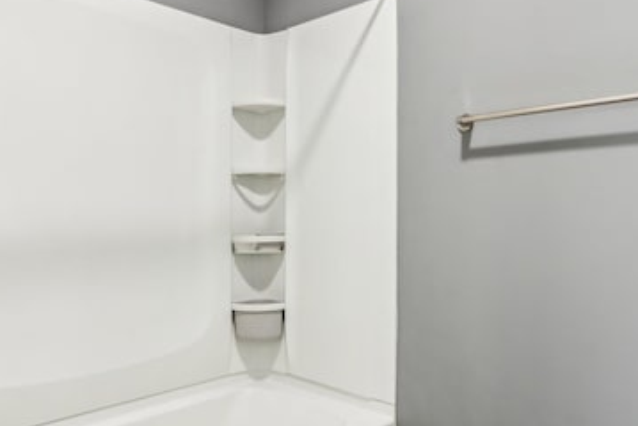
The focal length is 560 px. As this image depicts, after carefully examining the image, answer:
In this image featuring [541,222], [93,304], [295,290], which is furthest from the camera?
[295,290]

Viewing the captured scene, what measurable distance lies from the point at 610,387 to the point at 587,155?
2.13ft

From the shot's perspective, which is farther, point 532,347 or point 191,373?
point 191,373

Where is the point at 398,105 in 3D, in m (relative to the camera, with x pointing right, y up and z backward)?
(0.29, 0.39, -2.02)

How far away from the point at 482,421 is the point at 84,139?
1.64m

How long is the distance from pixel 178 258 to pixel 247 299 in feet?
1.28

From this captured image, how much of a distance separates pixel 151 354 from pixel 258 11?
1.57 meters

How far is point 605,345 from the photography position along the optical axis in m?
1.51

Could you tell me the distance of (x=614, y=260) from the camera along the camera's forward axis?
1.50 metres

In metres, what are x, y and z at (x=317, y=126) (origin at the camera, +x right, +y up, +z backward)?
(0.00, 0.36, -2.31)

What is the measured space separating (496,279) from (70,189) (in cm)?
145

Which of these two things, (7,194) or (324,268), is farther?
(324,268)

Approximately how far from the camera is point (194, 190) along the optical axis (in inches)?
89.9

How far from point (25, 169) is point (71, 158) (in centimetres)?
15

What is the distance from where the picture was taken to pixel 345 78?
2200 millimetres

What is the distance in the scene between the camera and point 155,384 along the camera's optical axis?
2.16 m

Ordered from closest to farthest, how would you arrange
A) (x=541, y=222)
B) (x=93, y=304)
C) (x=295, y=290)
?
(x=541, y=222) < (x=93, y=304) < (x=295, y=290)

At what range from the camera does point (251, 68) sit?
98.3 inches

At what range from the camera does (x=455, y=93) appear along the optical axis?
1.86 m

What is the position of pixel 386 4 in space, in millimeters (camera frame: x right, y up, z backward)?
(252, 770, -2052)

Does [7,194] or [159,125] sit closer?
[7,194]

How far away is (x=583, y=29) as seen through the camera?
5.11 feet

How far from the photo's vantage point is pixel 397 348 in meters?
2.03
